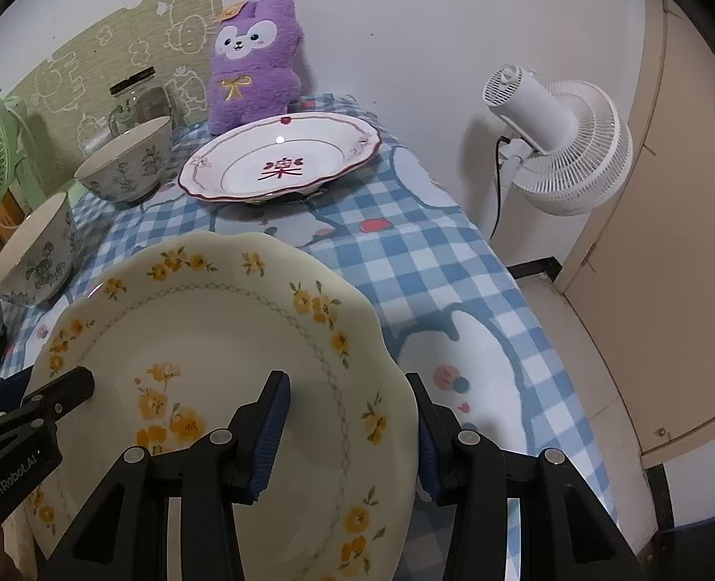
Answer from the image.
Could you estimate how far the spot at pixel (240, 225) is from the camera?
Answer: about 0.208 m
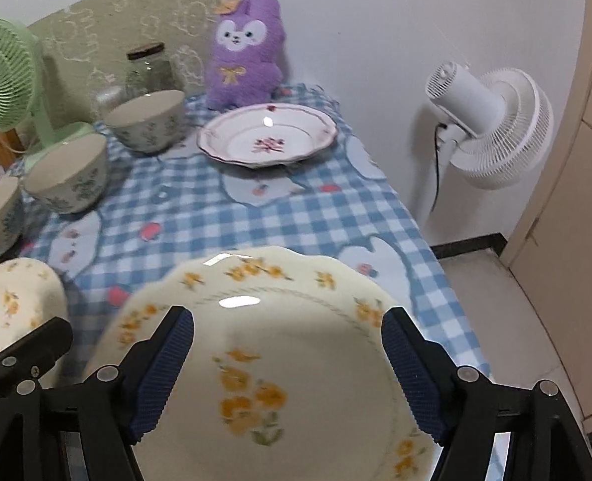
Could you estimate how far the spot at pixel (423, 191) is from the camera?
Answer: about 0.881 m
